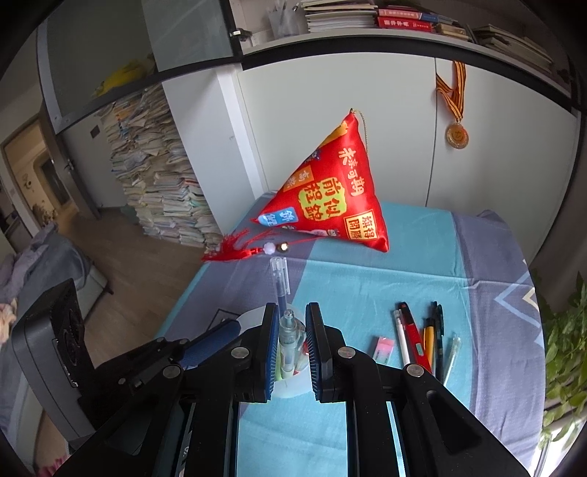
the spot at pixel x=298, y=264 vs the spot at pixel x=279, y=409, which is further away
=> The spot at pixel x=298, y=264.
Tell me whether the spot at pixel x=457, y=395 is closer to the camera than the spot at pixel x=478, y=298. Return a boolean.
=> True
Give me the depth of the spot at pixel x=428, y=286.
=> Roughly 269 mm.
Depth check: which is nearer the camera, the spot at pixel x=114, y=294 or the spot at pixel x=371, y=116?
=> The spot at pixel x=371, y=116.
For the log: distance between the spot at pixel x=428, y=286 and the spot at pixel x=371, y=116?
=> Roughly 430 mm.
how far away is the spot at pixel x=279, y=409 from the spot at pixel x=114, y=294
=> Roughly 1465 mm.
